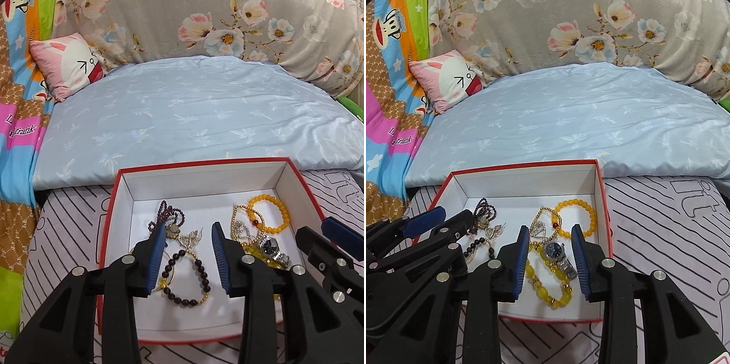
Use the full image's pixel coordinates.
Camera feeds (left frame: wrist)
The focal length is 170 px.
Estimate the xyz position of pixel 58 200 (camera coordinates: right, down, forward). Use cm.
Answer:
(-22.0, 3.3, 25.0)

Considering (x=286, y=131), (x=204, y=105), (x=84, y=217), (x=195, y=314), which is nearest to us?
(x=195, y=314)

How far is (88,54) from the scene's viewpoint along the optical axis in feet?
1.862

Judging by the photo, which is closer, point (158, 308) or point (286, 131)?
point (158, 308)

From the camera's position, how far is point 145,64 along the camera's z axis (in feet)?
2.326

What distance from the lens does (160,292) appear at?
0.524ft

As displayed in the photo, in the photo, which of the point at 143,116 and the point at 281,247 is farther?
the point at 143,116

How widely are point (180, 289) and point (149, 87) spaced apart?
545mm

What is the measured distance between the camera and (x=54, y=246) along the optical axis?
19.2 cm

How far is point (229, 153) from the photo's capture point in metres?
0.254

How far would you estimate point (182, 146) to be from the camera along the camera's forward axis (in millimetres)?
274

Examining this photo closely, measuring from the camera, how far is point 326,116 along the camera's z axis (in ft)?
1.283

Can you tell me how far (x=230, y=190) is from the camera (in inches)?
9.49

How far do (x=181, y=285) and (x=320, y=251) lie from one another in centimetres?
14.4

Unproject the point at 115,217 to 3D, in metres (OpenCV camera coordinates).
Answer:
(-0.072, 0.039, 0.173)

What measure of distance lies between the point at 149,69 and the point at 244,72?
0.435 metres

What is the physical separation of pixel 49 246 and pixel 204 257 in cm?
22.9
